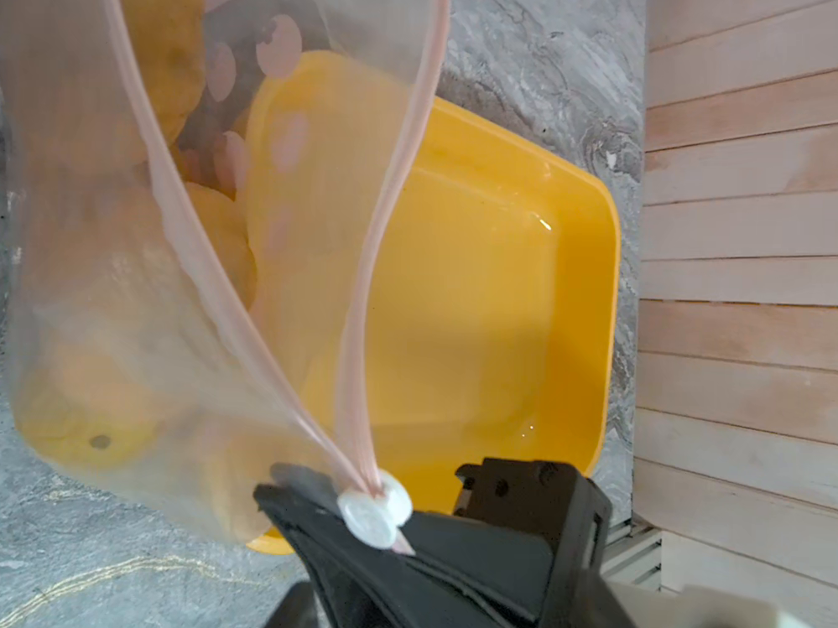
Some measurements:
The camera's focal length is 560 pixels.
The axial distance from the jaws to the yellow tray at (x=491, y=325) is 35.1 cm.
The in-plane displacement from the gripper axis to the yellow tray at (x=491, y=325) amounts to 3.9 cm to the right and 16.3 cm down.
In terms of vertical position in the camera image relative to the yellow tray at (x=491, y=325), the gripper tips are further down.
